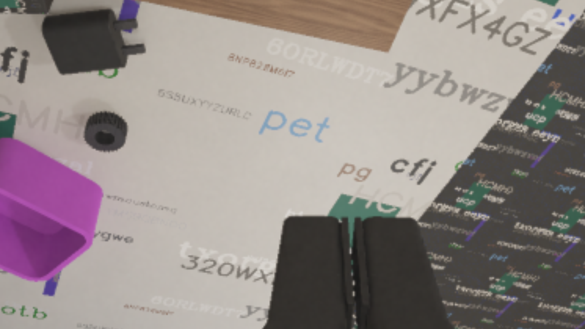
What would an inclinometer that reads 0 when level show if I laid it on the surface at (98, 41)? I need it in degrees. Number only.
0
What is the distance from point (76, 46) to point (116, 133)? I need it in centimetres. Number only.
9.3
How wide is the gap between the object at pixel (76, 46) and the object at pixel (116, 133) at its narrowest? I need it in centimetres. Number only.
5.1
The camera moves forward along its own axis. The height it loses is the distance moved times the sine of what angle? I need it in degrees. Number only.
45
